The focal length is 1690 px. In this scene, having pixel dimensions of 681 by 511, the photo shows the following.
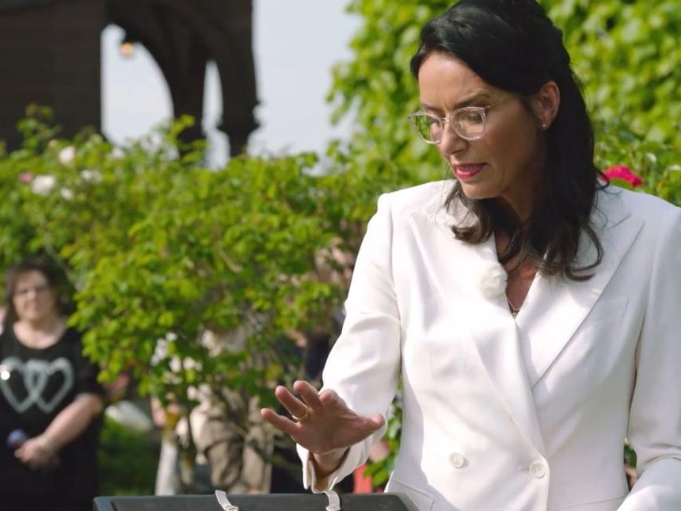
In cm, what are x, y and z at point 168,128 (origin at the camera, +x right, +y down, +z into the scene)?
(-91, -67, 894)

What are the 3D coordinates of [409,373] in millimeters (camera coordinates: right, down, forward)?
(117, 200, 2866)

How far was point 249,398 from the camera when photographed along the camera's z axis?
743 centimetres

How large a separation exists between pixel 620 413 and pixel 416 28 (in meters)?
6.67

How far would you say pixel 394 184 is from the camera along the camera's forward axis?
22.1ft

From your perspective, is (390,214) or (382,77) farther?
(382,77)

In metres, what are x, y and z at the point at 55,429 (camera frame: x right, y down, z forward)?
(-1.35, 0.83, 8.02)

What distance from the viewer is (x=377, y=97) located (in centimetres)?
959

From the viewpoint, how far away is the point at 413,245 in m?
2.96

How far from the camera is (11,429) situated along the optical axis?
814cm

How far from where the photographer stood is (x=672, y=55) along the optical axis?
8.25 meters

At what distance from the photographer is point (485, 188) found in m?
2.83

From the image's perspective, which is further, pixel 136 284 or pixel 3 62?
pixel 3 62

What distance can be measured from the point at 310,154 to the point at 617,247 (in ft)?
12.9

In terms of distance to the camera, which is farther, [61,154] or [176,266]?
[61,154]

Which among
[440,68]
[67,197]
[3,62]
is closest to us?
[440,68]

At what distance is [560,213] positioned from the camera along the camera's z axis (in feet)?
9.63

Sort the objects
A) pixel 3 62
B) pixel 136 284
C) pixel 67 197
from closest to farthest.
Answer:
pixel 136 284
pixel 67 197
pixel 3 62

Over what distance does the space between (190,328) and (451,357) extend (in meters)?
3.96

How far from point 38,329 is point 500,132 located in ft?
19.0

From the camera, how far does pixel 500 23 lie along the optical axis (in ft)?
9.10

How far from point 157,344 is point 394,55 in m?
3.26

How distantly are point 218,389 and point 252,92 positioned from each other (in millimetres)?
24101
